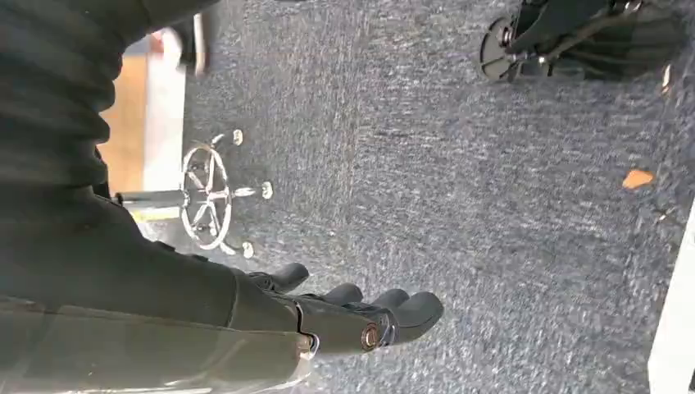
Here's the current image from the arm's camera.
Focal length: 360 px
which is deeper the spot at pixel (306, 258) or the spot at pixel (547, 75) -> the spot at pixel (306, 258)
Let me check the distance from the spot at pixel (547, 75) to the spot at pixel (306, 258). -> 0.606 m
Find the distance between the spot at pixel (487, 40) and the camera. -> 0.562 m
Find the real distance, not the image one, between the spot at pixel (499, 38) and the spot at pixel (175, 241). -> 1.268 m
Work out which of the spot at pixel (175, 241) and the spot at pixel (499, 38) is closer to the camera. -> the spot at pixel (499, 38)
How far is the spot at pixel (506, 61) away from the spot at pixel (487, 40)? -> 0.047 m
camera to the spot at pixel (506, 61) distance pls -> 0.551 m
